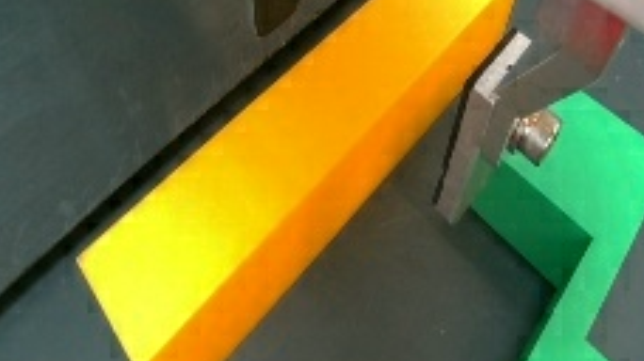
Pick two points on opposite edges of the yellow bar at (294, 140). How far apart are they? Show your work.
Actual size ≈ 5.4 cm
Opposite edges: (253, 104), (363, 201)
Size in pixels = √((363 - 253)² + (201 - 104)²) = 147 px
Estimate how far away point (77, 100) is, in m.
0.17
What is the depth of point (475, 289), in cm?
16.9
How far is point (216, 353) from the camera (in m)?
0.15
